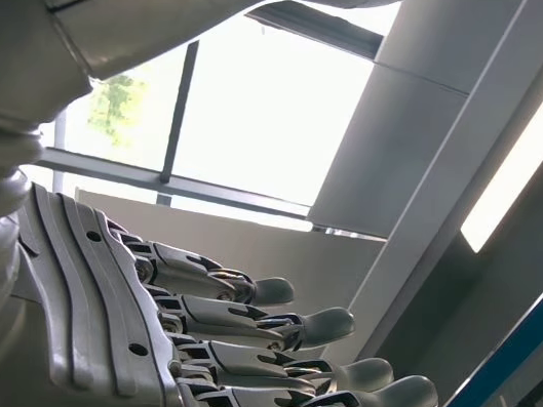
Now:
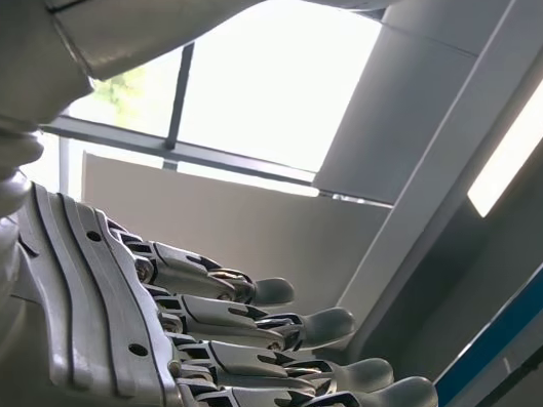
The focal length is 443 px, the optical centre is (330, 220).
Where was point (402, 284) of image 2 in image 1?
[397, 318]
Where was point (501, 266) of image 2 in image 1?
[496, 300]
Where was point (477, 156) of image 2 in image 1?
[470, 190]
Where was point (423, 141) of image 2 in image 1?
[416, 176]
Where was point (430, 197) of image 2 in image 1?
[424, 231]
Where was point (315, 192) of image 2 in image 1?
[309, 226]
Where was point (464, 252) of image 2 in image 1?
[458, 286]
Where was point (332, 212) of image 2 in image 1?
[325, 247]
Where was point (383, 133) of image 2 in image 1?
[376, 168]
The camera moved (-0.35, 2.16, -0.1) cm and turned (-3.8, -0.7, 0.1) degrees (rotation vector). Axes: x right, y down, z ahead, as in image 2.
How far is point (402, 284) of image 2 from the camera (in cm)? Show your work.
Same point in image 1: (397, 318)
Lens distortion: small
With the camera's turn undone = (397, 318) rotated by (3.8, 0.7, -0.1) degrees = (402, 288)
Parallax in y = 288 - 284 = 4 px, too small to triangulate
Estimated depth: about 232.5 cm
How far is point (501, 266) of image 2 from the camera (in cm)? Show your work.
Same point in image 1: (496, 300)
Lens distortion: small
With the camera's turn undone = (496, 300) rotated by (3.8, 0.7, -0.1) degrees = (501, 270)
Parallax in y = 270 - 266 = 4 px, too small to triangulate
Estimated depth: about 203.1 cm
